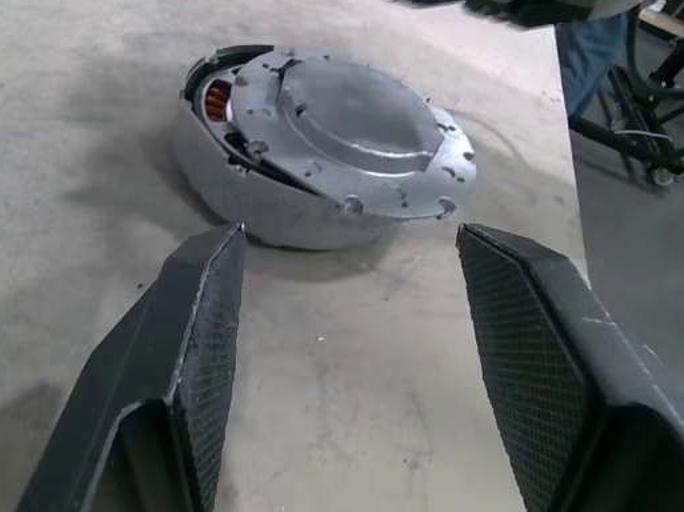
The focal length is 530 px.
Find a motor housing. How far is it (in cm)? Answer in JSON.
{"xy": [264, 188], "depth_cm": 15.0}
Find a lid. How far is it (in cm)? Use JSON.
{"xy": [354, 136], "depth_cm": 16.1}
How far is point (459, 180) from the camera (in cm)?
17.4
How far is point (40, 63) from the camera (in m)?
0.200
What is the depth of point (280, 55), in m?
0.193
